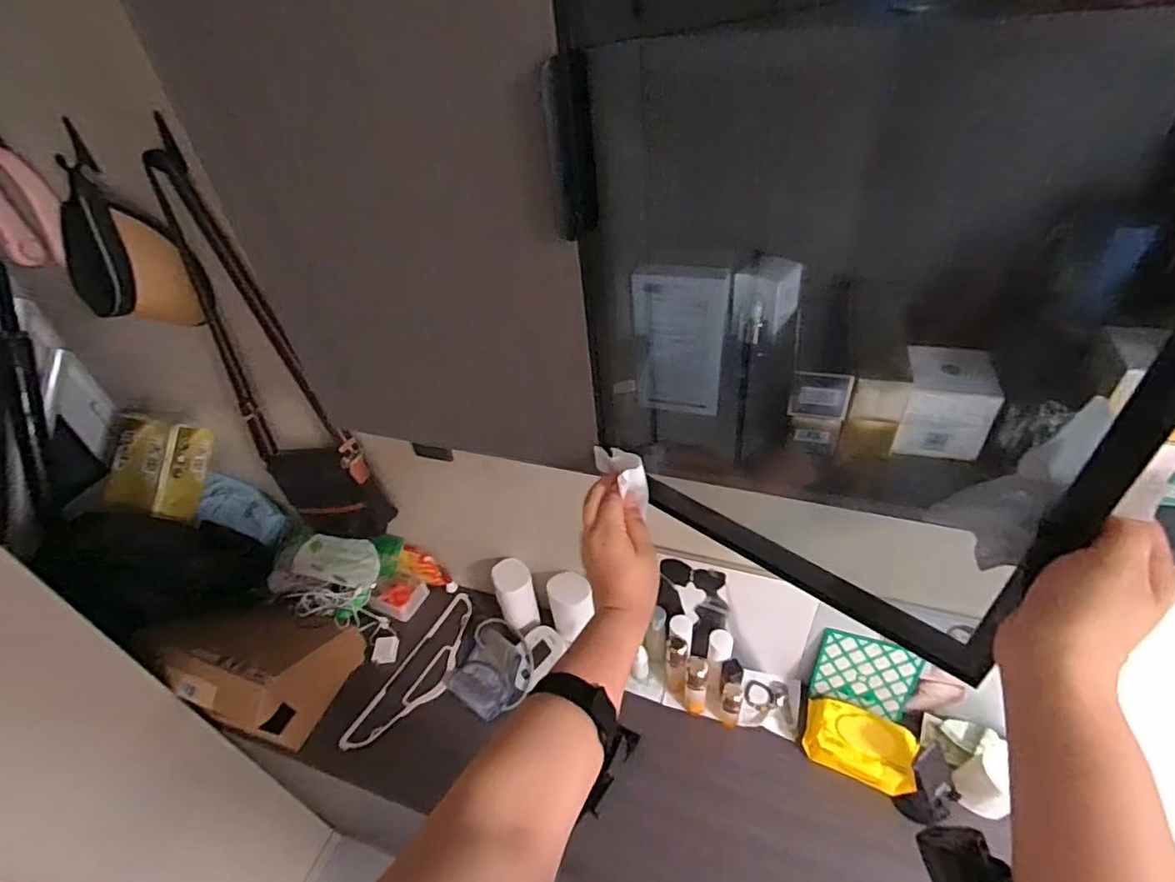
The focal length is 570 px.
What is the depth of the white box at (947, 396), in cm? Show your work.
Edge pixels: (946, 347), (946, 459)
True size: about 10.9 cm
Size in the image = 459 - 347 = 112 px
Distance from the camera = focal length * true size / size in the image = 570 * 10.9 / 112 = 55.5 cm
